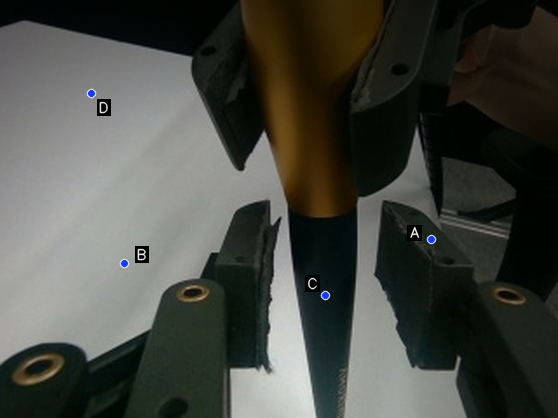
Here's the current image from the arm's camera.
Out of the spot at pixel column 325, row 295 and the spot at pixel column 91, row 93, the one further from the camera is the spot at pixel column 91, row 93.
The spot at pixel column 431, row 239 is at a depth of 8.3 cm.
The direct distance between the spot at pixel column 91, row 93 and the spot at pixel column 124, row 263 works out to 22.5 cm.
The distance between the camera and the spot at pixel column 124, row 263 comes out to 21.4 cm.
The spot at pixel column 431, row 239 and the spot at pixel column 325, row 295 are 2.8 cm apart.
